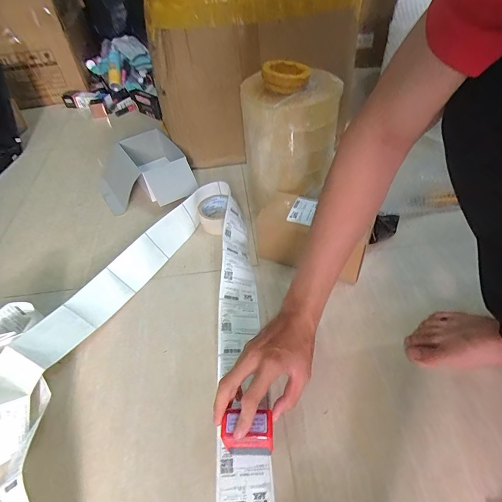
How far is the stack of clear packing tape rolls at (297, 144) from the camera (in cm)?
65.2
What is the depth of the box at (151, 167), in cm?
88.8
